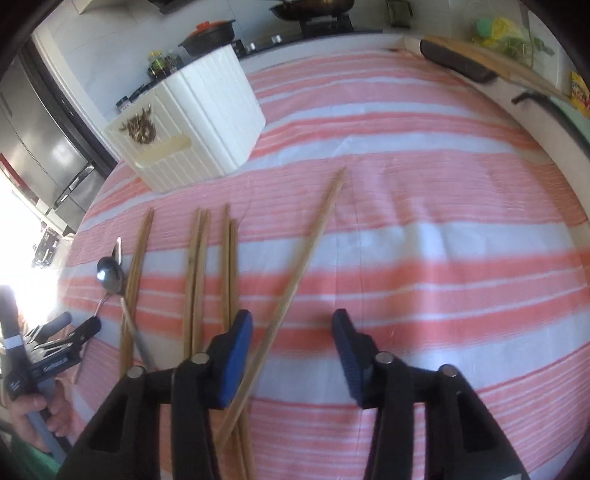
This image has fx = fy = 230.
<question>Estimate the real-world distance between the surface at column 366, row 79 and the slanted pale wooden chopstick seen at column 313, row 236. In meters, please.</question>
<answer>approx. 0.308 meters</answer>
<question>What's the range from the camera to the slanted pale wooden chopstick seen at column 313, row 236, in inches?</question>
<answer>approx. 6.0 inches</answer>
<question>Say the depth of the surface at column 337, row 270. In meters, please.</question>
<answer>approx. 0.136 meters</answer>
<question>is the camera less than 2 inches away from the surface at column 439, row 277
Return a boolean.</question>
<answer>false</answer>
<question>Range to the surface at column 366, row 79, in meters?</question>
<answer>approx. 0.265 meters</answer>
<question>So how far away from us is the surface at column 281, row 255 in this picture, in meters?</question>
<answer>approx. 0.153 meters</answer>
